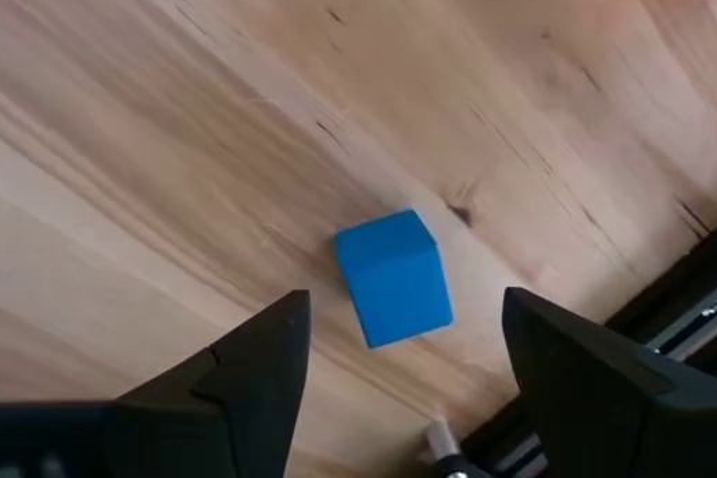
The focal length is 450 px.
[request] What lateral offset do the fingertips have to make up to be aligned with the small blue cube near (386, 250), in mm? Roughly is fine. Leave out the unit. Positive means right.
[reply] -5
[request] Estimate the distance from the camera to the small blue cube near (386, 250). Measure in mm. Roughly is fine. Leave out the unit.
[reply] 139
